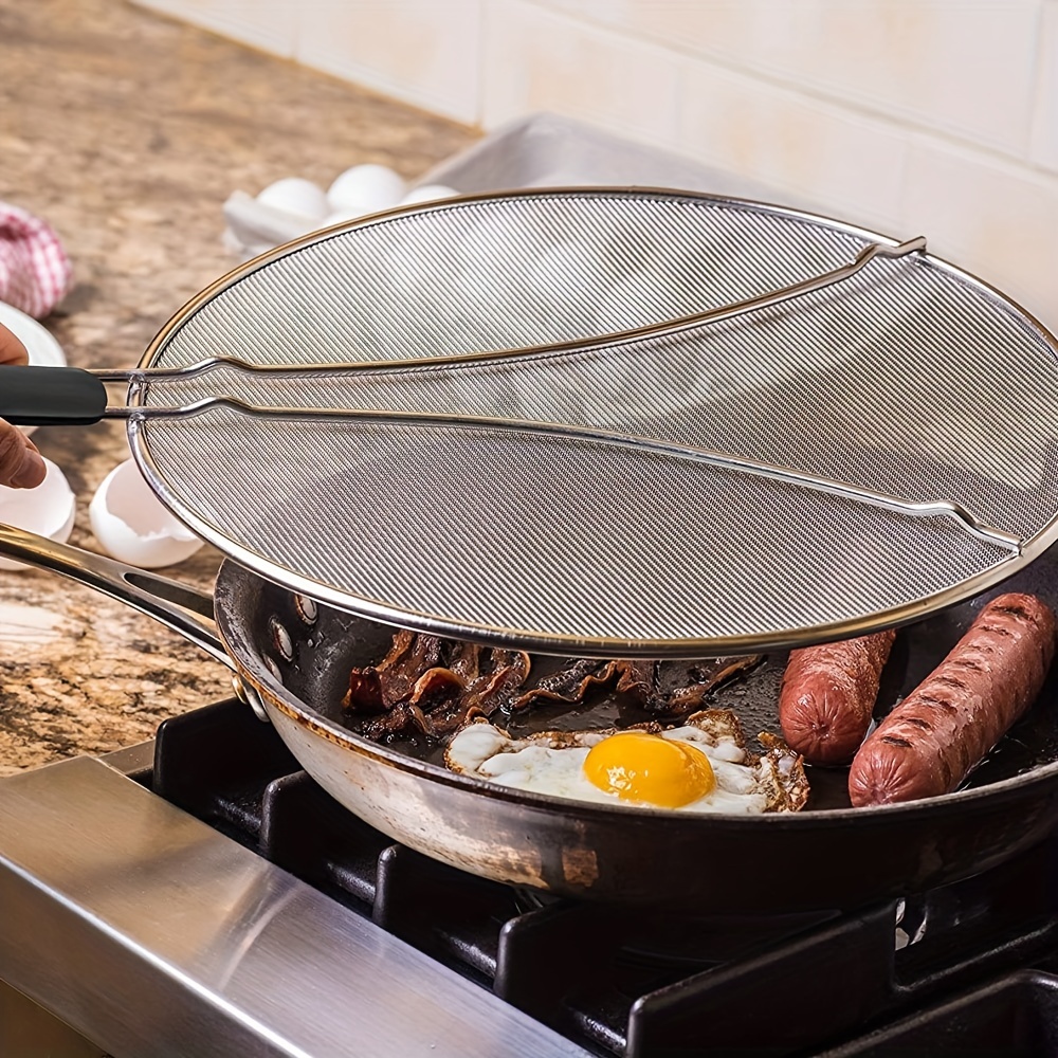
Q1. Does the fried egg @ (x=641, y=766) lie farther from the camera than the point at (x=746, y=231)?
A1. no

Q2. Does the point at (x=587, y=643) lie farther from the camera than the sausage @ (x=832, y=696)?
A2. no

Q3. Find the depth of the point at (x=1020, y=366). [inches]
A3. approximately 32.3in

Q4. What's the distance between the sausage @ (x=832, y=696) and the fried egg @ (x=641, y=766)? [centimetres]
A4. approximately 8.0cm

